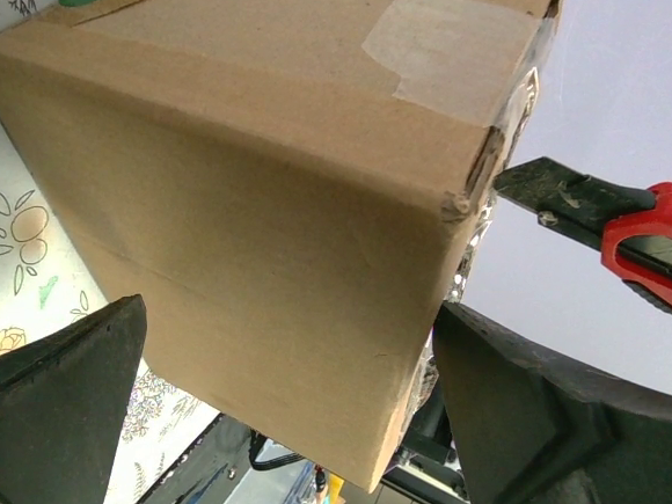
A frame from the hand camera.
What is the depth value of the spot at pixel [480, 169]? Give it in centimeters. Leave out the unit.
8.8
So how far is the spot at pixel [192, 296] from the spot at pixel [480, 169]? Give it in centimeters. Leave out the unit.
9.3
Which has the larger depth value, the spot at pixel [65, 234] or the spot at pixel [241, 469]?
spot at pixel [241, 469]
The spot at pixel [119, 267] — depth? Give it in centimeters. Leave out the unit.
15.7
